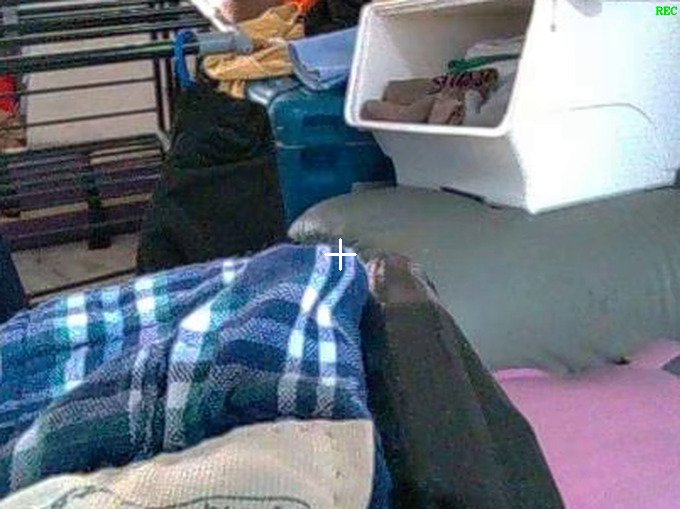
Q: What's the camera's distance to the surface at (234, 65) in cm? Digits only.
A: 122.5
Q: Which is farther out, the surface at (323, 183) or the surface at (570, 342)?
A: surface at (323, 183)
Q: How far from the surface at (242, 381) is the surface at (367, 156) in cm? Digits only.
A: 107.2
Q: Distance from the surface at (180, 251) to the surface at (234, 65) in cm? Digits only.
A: 60.5
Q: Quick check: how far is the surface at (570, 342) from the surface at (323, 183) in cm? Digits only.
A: 46.8
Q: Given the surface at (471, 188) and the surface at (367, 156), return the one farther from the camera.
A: surface at (367, 156)
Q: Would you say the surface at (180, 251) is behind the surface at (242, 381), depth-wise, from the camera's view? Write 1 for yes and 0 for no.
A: 1
